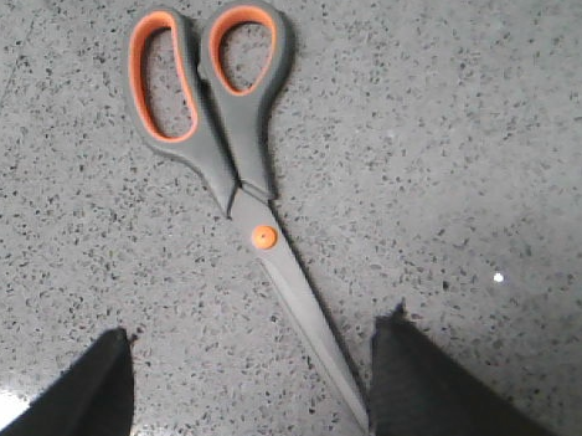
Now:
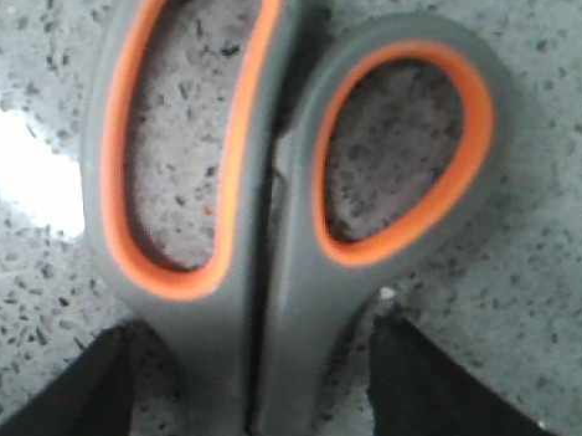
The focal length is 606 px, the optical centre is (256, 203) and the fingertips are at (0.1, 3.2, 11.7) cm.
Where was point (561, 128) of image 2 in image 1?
[317, 18]
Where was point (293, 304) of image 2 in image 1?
[229, 118]
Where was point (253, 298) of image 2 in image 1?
[216, 130]
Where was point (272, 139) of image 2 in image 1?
[196, 71]
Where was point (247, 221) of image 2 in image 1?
[199, 100]
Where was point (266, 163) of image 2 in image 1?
[197, 79]
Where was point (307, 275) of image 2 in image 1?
[229, 105]
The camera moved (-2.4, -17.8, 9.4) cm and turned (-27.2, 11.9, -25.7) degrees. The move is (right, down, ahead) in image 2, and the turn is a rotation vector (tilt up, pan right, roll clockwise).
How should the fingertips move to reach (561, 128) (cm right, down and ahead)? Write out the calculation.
Same point in image 1: (317, 18)
Lens distortion: small
Without the rotation = (317, 18) rotated by (27.2, -11.9, 25.7) degrees = (365, -332)
Disparity in y = -332 − 128 = -460 px
Pixels from centre = -332 − 203 = -535 px
Depth = (focal length × move down − pixels from centre × move ahead) ÷ disparity = (606 × (-17.8) − (-535) × 9.4) ÷ (-460) = (-10786.8 − (-5029)) ÷ (-460) = -5757.8 ÷ (-460) = 12.5 cm
Right of the camera = (x − centre x) × depth ÷ focal length = (561 − 256) × 12.5 ÷ 606 = 6.3 cm
Down from the camera = (y − centre y) × depth ÷ focal length = (128 − 203) × 12.5 ÷ 606 = -1.5 cm
Offset = (right, down, depth) − fingertips = (6.3, -1.5, 12.5) − (0.1, 3.2, 11.7) = (6.2, -4.7, 0.8) cm
Is that point where the fingertips would close? no
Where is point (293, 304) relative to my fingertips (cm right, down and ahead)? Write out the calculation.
Same point in image 1: (229, 118)
Lens distortion: small
Without the rotation = (229, 118) rotated by (27.2, -11.9, 25.7) degrees = (208, -258)
Disparity in y = -258 − 304 = -562 px
Pixels from centre = -258 − 203 = -461 px
Depth = (focal length × move down − pixels from centre × move ahead) ÷ disparity = (606 × (-17.8) − (-461) × 9.4) ÷ (-562) = (-10786.8 − (-4333.4)) ÷ (-562) = -6453.4 ÷ (-562) = 11.5 cm
Right of the camera = (x − centre x) × depth ÷ focal length = (293 − 256) × 11.5 ÷ 606 = 0.7 cm
Down from the camera = (y − centre y) × depth ÷ focal length = (304 − 203) × 11.5 ÷ 606 = 1.9 cm
Offset = (right, down, depth) − fingertips = (0.7, 1.9, 11.5) − (0.1, 3.2, 11.7) = (0.6, -1.3, -0.2) cm
Is that point where the fingertips would close? maybe
